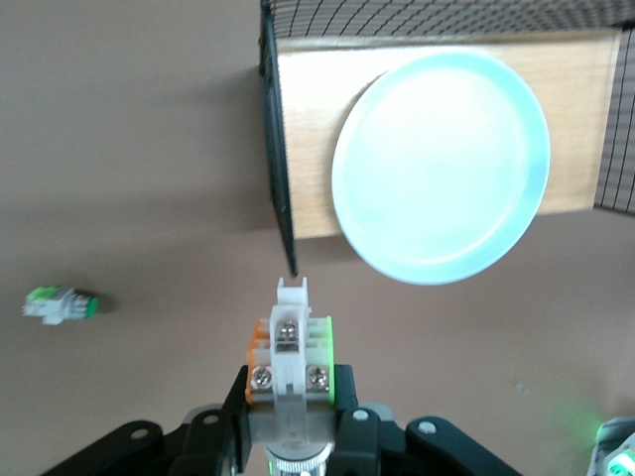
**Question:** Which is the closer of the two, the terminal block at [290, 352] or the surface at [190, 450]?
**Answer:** the surface at [190, 450]

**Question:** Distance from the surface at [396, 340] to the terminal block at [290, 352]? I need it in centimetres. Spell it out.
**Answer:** forty-six centimetres

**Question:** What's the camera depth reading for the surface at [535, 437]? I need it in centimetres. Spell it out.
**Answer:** sixty-seven centimetres

